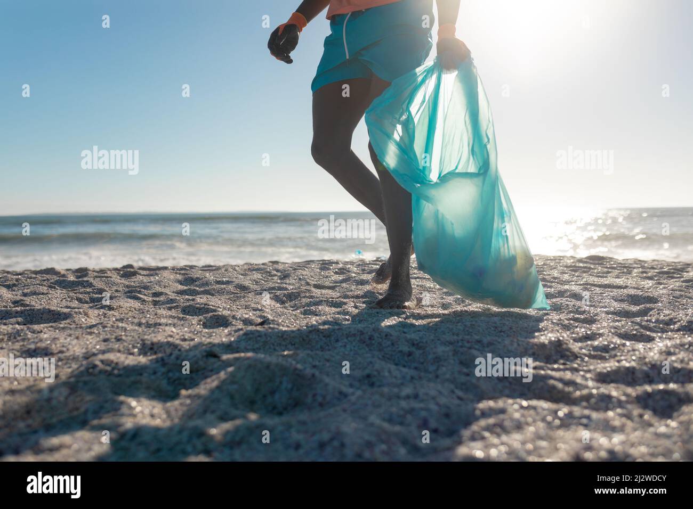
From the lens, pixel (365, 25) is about one hundred ninety centimetres away.
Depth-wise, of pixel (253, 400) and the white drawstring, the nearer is pixel (253, 400).
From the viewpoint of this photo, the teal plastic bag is one hundred seventy-three centimetres away.
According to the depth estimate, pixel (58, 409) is one hundred seventeen centimetres from the camera.
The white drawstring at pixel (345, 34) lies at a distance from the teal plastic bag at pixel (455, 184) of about sixty-six centimetres.
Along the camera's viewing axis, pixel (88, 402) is one hundred nineteen centimetres out.
